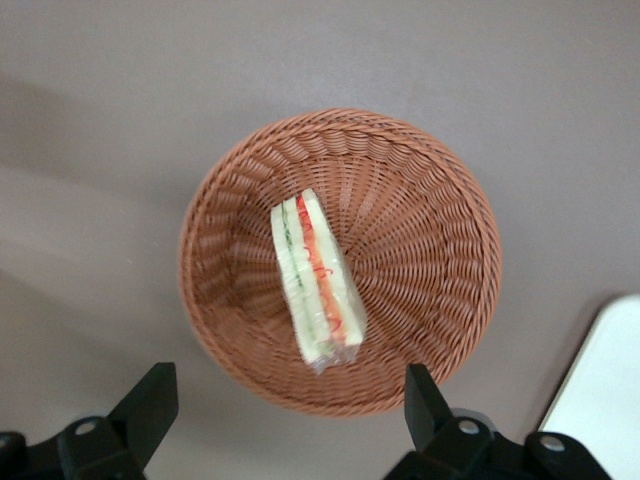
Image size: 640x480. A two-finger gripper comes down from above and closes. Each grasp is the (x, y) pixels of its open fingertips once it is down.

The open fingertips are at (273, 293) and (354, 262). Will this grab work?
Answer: Yes

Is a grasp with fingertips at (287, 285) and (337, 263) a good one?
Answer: No

